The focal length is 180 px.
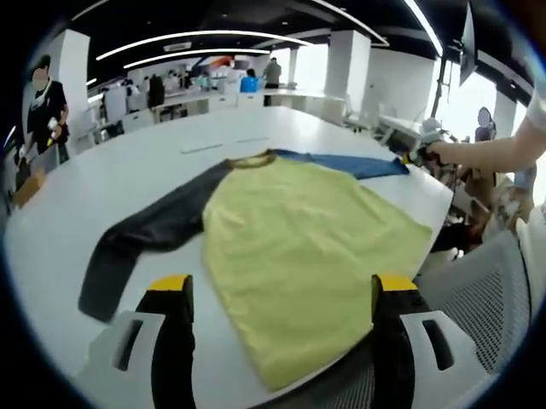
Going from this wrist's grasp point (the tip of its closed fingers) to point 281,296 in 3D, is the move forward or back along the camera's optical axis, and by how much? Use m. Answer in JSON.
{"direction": "forward", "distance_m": 0.059}

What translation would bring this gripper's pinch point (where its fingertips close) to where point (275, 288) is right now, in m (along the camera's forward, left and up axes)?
(0.066, 0.003, -0.049)

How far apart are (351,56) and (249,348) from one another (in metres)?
4.52

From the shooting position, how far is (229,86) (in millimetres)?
2024

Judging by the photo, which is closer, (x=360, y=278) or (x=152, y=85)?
(x=360, y=278)

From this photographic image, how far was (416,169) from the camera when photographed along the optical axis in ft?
1.72

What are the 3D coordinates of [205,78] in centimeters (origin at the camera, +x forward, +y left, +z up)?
(407.8, 222.2, 360.8)

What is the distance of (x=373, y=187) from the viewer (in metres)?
0.38

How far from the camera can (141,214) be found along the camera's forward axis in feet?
0.82

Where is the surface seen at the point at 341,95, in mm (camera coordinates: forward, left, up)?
(3446, -1379, 2403)

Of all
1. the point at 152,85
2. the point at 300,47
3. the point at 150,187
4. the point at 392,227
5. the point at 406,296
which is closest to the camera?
the point at 406,296

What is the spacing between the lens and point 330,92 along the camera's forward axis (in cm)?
366.7

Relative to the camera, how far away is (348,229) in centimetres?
27.2

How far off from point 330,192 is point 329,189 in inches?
0.48

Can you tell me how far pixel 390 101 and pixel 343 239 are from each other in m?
4.71

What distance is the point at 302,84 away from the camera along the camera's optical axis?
4.54 m

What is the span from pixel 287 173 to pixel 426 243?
323 mm

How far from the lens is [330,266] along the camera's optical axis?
0.714 ft

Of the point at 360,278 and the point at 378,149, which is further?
the point at 378,149

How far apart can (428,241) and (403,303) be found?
0.29 meters

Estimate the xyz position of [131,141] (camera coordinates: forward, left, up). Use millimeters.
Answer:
(599, 700, 285)

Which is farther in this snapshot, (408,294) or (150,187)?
(150,187)

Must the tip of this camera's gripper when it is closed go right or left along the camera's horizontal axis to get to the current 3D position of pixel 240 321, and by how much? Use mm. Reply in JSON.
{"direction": "left", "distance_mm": 40}

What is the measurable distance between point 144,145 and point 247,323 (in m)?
0.72

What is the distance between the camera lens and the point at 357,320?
15.7cm

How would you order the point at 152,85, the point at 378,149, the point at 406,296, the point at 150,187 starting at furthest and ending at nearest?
the point at 152,85
the point at 378,149
the point at 150,187
the point at 406,296

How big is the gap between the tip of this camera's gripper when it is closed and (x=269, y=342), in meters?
0.09
